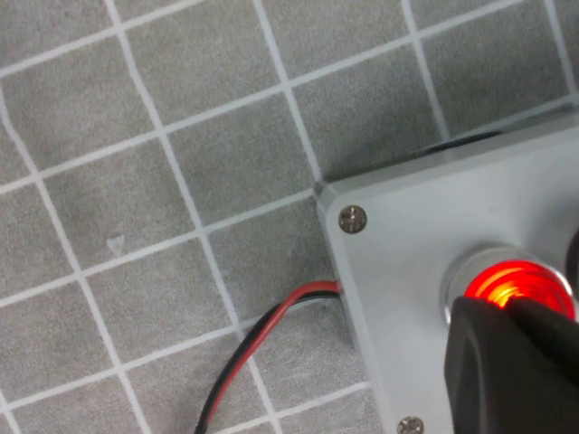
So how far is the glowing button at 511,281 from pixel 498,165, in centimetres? 3.0
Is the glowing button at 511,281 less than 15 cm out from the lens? Yes
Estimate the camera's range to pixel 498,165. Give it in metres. 0.133
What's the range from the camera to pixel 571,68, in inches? 7.6
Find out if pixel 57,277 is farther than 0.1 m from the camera Yes
